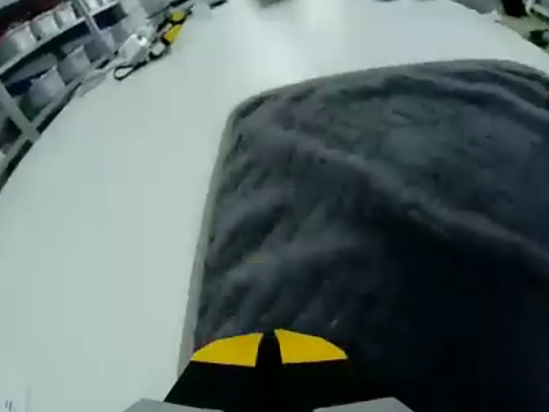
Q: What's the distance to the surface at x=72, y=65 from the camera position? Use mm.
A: 2088
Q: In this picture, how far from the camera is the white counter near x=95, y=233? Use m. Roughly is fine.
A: 0.22
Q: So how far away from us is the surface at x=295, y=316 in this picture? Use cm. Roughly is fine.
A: 12
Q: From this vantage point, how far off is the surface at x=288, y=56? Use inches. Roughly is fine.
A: 13
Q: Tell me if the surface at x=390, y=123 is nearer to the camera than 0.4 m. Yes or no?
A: yes
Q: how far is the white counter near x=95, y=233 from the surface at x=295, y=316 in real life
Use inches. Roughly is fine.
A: 8
